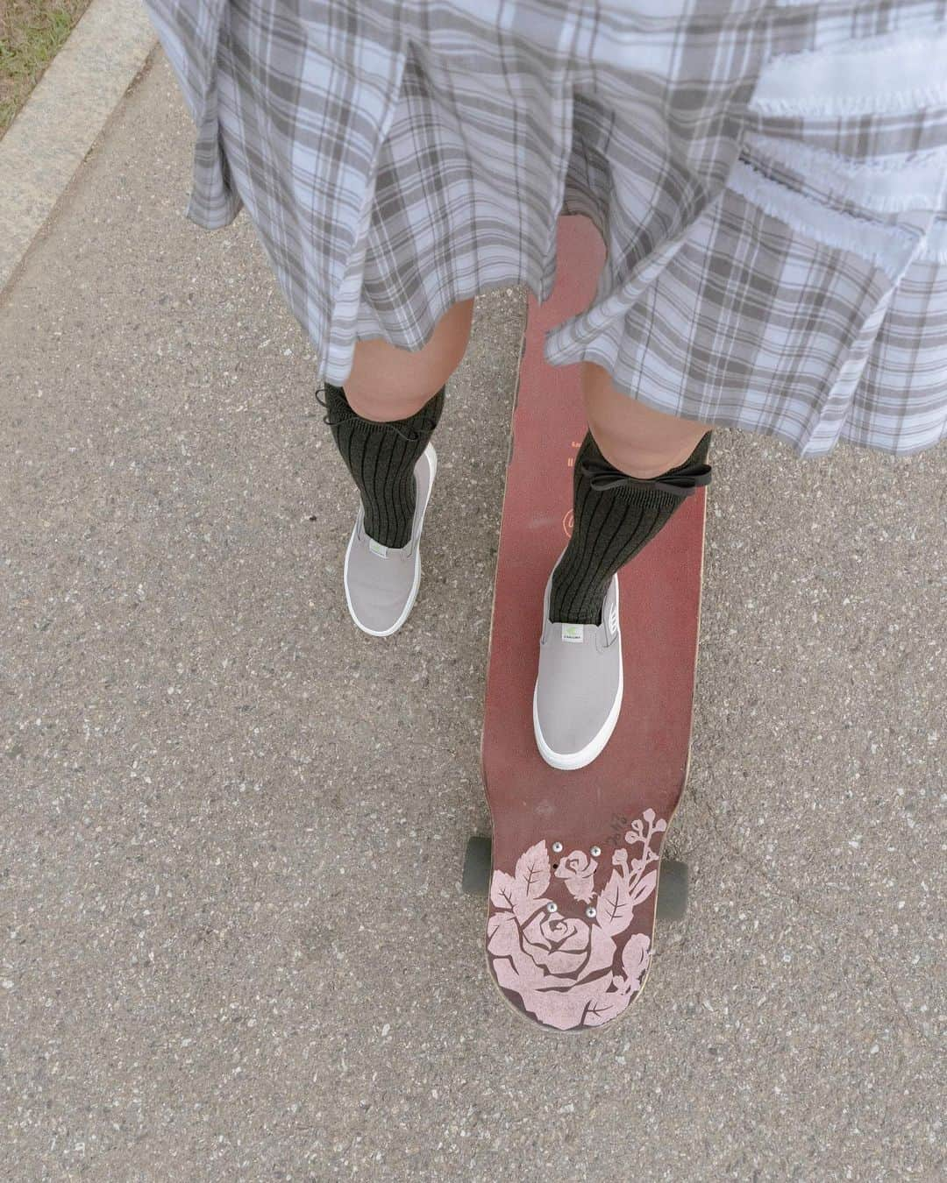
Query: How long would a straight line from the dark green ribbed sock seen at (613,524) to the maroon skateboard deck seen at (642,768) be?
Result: Around 0.35 meters.
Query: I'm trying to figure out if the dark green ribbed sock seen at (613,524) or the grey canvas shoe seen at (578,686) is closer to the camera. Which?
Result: The dark green ribbed sock.
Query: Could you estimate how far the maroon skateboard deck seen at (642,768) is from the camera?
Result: Around 1.29 meters.
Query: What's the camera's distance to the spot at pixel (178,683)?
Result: Around 1.37 meters.
